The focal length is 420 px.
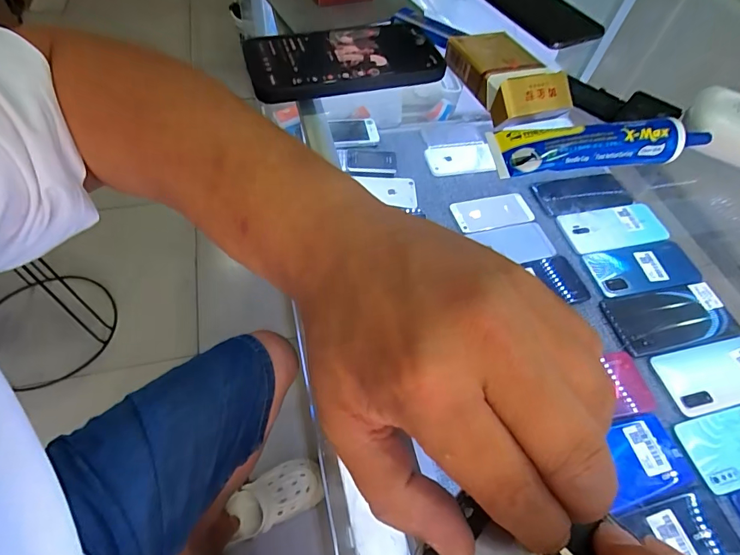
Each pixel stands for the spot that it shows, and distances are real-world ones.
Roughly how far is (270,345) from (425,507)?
1.822 feet

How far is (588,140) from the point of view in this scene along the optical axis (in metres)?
0.276

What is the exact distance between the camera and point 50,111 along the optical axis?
233 mm

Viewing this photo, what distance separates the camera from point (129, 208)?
1364 mm

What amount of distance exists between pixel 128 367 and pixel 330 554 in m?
0.691

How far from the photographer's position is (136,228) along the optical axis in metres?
1.384

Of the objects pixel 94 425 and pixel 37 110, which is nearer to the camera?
pixel 37 110

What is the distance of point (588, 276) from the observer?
1.925 ft

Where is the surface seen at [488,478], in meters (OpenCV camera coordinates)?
(0.035, 0.060, 0.125)

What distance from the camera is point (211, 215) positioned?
0.214 meters

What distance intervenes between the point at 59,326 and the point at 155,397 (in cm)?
94.6

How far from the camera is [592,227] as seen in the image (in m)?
0.624

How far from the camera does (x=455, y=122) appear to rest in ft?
2.495

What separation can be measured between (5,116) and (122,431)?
41.9 cm

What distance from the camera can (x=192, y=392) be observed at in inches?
21.89

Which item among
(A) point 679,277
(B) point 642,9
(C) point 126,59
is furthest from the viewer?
(B) point 642,9

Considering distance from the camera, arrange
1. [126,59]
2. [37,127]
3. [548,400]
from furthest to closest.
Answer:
[126,59] > [37,127] > [548,400]

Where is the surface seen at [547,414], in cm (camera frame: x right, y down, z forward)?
(5.1, 3.9, 12.1)

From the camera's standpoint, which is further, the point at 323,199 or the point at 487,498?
the point at 323,199

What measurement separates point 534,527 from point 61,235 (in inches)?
11.62

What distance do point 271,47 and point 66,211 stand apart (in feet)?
0.616

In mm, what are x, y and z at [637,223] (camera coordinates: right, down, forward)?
(404, -81, 634)
